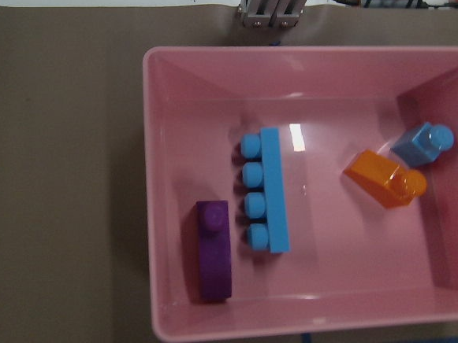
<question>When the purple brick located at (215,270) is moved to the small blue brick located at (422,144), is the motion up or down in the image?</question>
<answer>Up</answer>
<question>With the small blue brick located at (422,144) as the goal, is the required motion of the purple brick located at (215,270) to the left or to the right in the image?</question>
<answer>Right</answer>
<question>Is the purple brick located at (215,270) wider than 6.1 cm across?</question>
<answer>No</answer>
